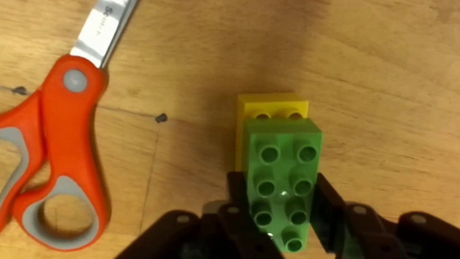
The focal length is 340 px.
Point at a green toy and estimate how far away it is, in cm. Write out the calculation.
Location: (280, 166)
Edge pixels: (246, 182), (314, 186)
Span in the image = sqrt((314 - 246)^2 + (186 - 182)^2) = 68 px
True span: about 3.0 cm
Distance from the camera = focal length * true span / span in the image = 340 * 3.0 / 68 = 15.0 cm
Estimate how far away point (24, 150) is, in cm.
16.7
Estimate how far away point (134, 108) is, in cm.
17.6
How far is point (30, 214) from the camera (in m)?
0.181
